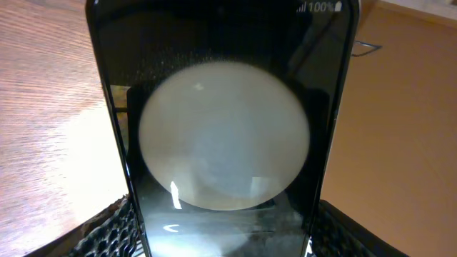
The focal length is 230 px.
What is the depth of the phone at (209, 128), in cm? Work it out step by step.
True span ≈ 7.5 cm
Endpoints: (113, 128), (333, 128)
Apparent span = 333 − 113 = 220 px
Distance = focal length × true span ÷ apparent span = 230 × 7.5 ÷ 220 = 7.8 cm
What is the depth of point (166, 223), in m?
0.10
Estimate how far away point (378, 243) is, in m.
0.06
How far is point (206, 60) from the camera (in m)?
0.07
